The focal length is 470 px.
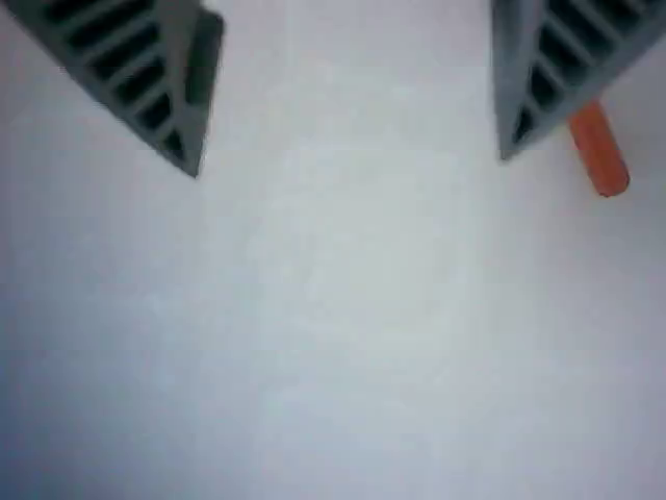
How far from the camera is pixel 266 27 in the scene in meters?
0.287

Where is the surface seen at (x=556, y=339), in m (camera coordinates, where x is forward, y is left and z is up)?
(0.248, -0.122, -0.049)

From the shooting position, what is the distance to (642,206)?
0.269 m

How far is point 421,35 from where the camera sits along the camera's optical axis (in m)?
0.291

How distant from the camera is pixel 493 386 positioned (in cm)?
24.0

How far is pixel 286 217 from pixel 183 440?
12.2 centimetres

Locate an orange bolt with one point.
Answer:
(595, 151)

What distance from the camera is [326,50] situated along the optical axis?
0.285 metres

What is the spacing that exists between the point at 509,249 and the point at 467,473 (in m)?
0.116

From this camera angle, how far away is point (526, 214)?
0.264 meters

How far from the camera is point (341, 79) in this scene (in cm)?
28.0

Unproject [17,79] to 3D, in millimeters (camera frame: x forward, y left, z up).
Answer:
(271, 174, 94)

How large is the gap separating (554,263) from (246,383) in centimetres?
17.5

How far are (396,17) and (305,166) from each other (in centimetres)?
11.4

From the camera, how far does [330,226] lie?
0.258 metres
